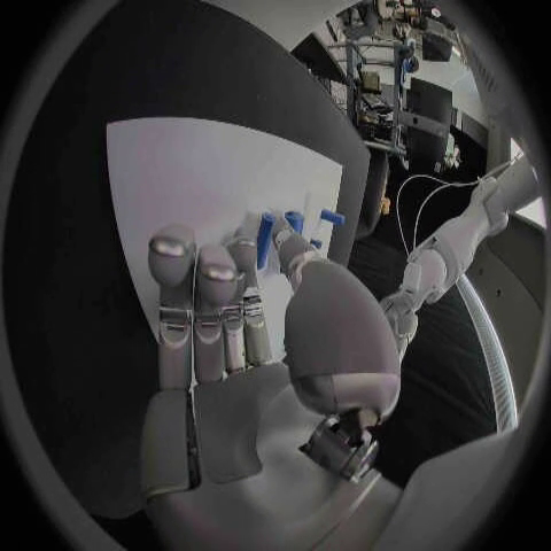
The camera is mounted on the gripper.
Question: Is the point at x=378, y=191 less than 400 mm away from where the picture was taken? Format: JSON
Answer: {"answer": false}

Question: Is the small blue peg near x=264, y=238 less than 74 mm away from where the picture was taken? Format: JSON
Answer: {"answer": false}

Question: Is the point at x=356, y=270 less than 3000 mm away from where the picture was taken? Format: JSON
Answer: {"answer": true}

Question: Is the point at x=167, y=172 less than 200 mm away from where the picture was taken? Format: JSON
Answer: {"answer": true}

